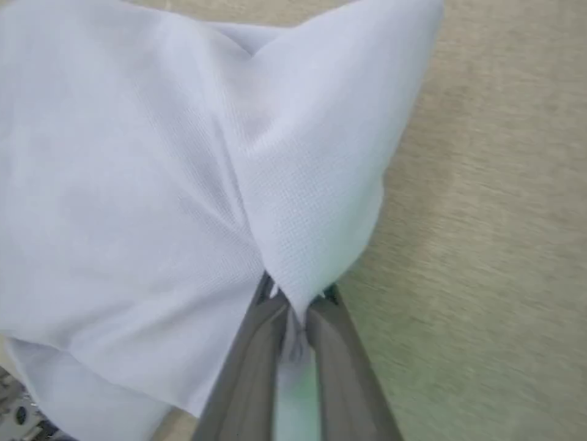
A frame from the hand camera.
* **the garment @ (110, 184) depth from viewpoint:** 0.159 m.
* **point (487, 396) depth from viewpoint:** 0.116 m.
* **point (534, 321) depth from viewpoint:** 0.115 m.
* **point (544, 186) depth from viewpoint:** 0.122 m.
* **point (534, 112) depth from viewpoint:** 0.129 m.
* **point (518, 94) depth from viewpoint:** 0.132 m.
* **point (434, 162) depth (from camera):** 0.133 m.
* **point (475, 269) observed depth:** 0.122 m.
